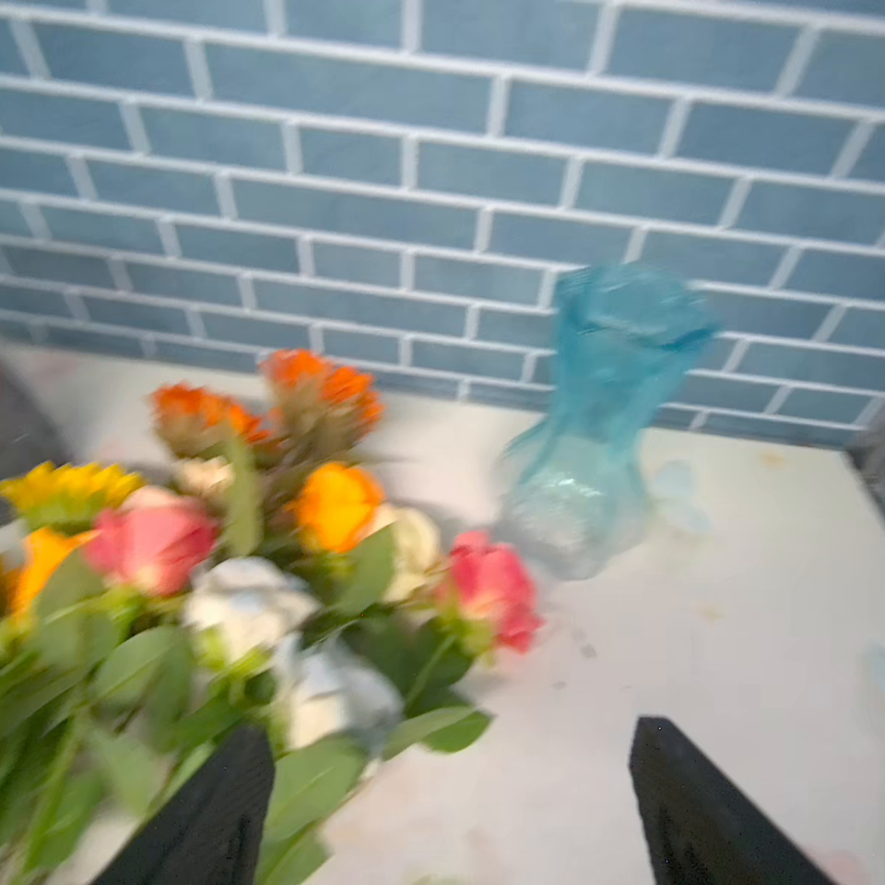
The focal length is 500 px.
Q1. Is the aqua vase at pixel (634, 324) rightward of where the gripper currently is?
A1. yes

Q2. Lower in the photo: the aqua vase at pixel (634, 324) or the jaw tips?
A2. In the photo, the jaw tips appear lower than the aqua vase at pixel (634, 324).

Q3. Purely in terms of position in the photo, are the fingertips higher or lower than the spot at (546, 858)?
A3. The fingertips are higher in the photo.

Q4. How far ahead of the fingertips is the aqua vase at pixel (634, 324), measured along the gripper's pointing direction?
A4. The aqua vase at pixel (634, 324) is 7.9 inches ahead.

